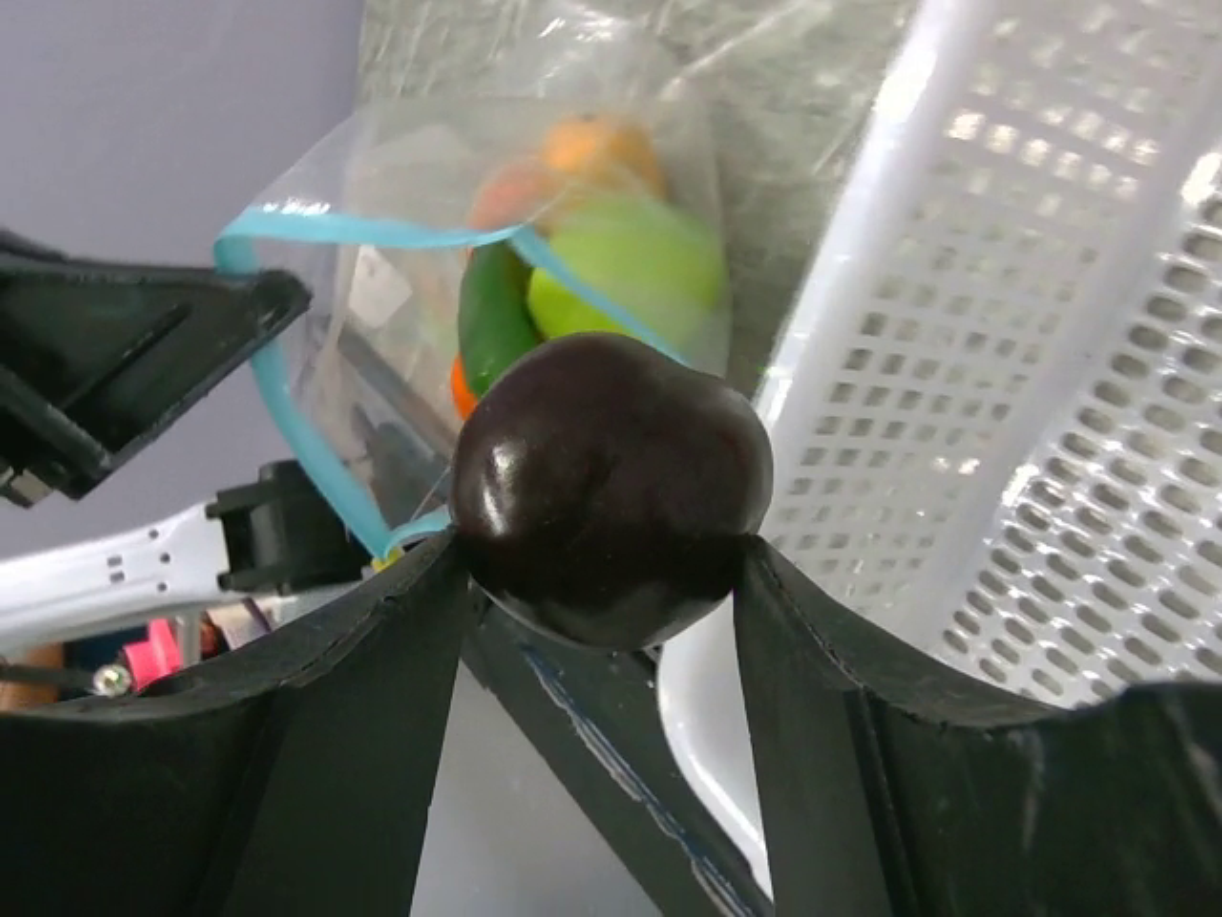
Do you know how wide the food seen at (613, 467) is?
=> 55 mm
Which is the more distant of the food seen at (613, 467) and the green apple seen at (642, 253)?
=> The green apple
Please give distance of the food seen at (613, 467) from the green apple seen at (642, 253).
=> 186 mm
